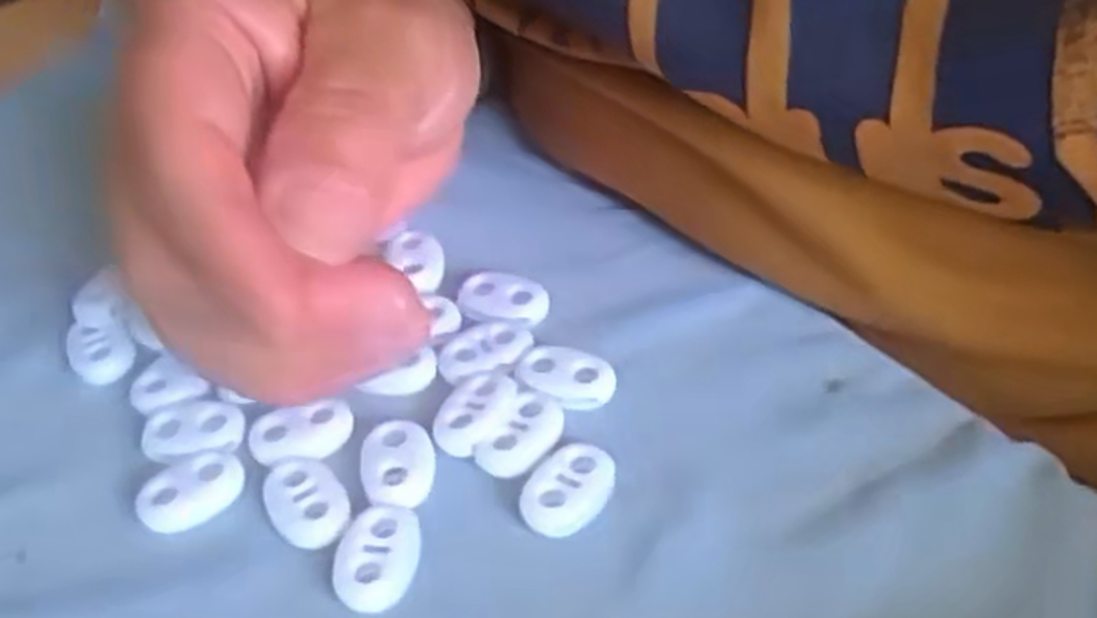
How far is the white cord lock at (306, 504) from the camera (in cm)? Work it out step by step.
Opposite edges: (306, 458), (306, 549)
Actual size ≈ 1.8 cm
Size in pixels = 549 − 458 = 91 px
Focal length ≈ 1080 px
Depth = focal length × actual size ÷ size in pixels = 1080 × 1.8 ÷ 91 = 21.4 cm
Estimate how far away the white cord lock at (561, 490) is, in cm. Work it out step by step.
Opposite edges: (522, 490), (613, 490)
Actual size ≈ 1.8 cm
Size in pixels = 613 − 522 = 91 px
Depth = focal length × actual size ÷ size in pixels = 1080 × 1.8 ÷ 91 = 21.4 cm
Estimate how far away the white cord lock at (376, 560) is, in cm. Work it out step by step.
Opposite edges: (376, 505), (376, 613)
Actual size ≈ 2.1 cm
Size in pixels = 613 − 505 = 108 px
Depth = focal length × actual size ÷ size in pixels = 1080 × 2.1 ÷ 108 = 21.0 cm
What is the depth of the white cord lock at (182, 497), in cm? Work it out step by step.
Opposite edges: (138, 518), (243, 466)
Actual size ≈ 2.4 cm
Size in pixels = √((243 − 138)² + (518 − 466)²) = 117 px
Depth = focal length × actual size ÷ size in pixels = 1080 × 2.4 ÷ 117 = 22.2 cm
